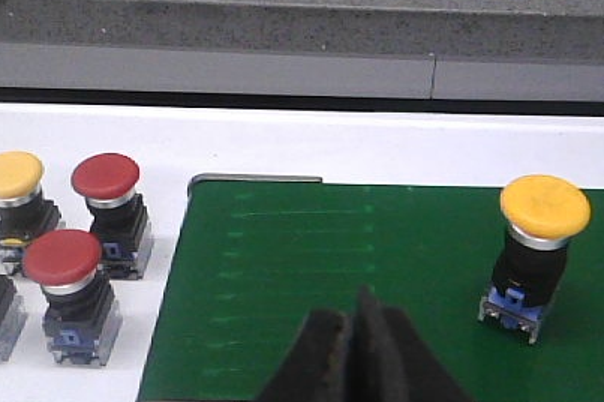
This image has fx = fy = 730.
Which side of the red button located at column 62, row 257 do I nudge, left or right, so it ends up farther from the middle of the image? right
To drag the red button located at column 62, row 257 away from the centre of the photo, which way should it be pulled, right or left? left
